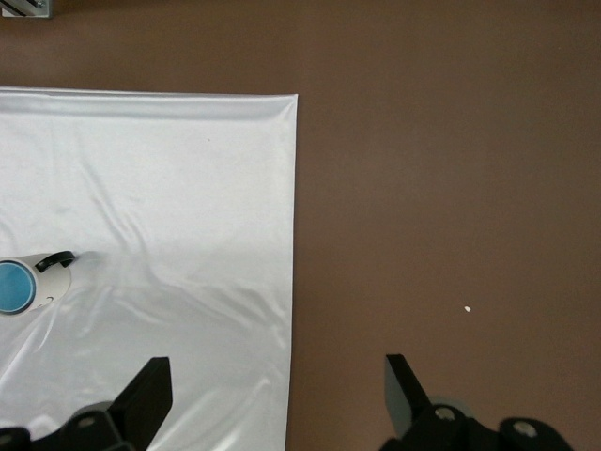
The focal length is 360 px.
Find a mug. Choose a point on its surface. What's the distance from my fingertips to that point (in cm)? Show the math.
Where the fingertips would meet: pixel (278, 359), depth ≈ 16.4 cm
Mug: pixel (49, 280), depth ≈ 58.7 cm
Ahead = object depth - fingertip depth = 58.7 - 16.4 = 42.3 cm
Right of the fingertips ≈ -40.3 cm
Down from the fingertips ≈ 2.8 cm
Distance = √(ahead² + right² + down²) = √(42.3² + (-40.3)² + 2.8²) = 58.5 cm
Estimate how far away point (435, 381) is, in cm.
63.5
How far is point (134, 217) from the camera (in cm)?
63.7
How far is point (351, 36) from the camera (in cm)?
60.5
